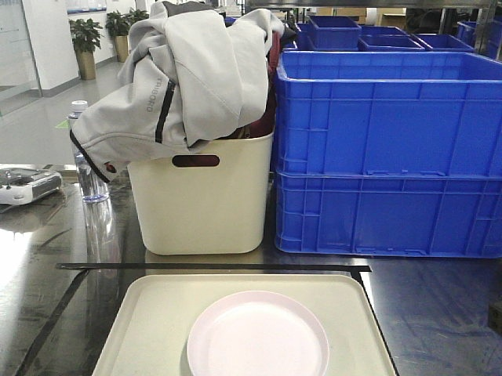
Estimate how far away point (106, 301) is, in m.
0.621
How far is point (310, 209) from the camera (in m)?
0.682
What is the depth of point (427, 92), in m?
0.594
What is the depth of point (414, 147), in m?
0.632
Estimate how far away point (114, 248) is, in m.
0.750
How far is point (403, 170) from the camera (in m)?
0.648
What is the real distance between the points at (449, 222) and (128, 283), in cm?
57.1
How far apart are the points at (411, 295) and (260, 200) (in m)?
0.293
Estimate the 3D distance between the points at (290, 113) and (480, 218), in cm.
38.8
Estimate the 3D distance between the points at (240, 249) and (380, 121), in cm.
32.9
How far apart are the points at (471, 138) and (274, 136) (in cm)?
31.3
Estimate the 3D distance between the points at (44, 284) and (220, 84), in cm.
45.5
